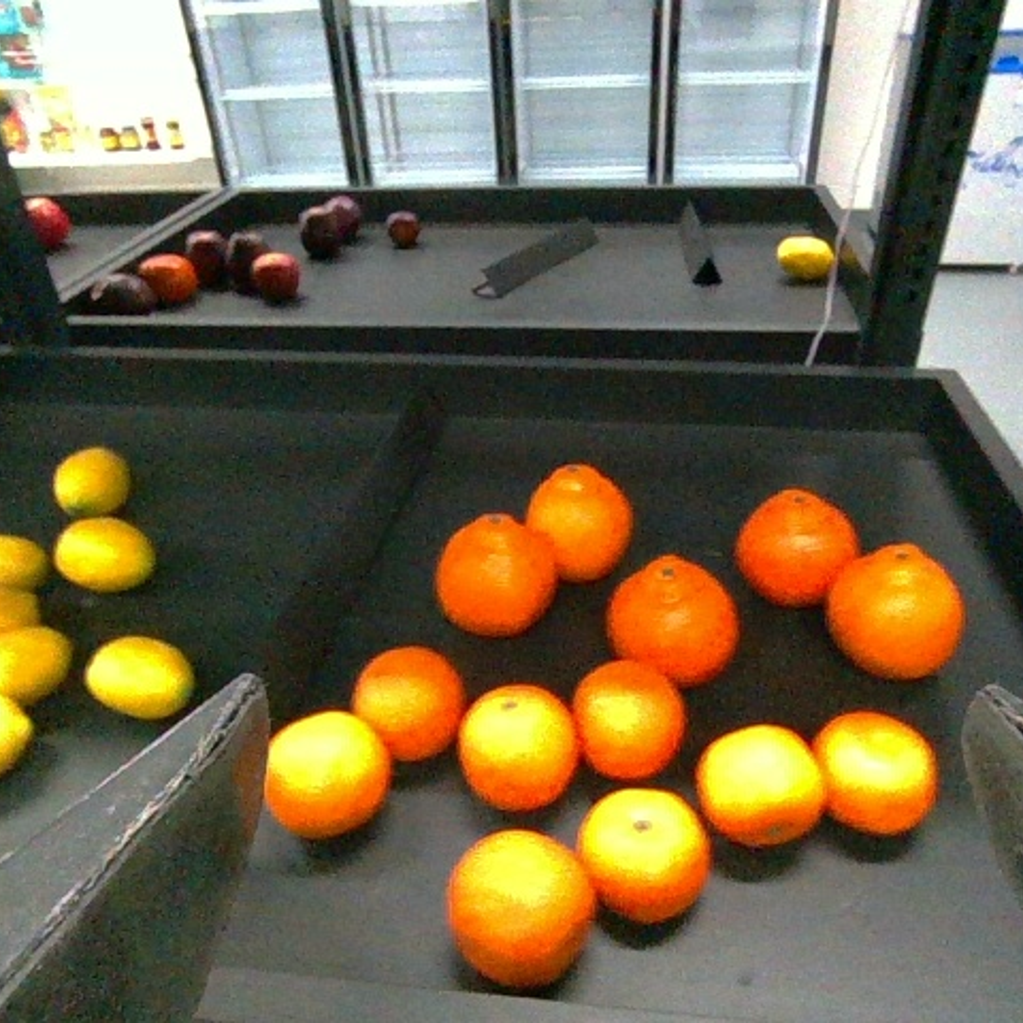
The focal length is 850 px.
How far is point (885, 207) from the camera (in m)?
0.902
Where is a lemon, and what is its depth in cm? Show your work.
Location: (141, 676)
Endpoints: (91, 660), (190, 693)
Size in the image = √((190 - 91)² + (693 - 660)²) = 104 px
Physical size ≈ 7.5 cm
Distance = focal length · physical size / size in the image = 850 · 7.5 / 104 = 61.3 cm
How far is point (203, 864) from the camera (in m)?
0.083
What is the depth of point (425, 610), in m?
0.733
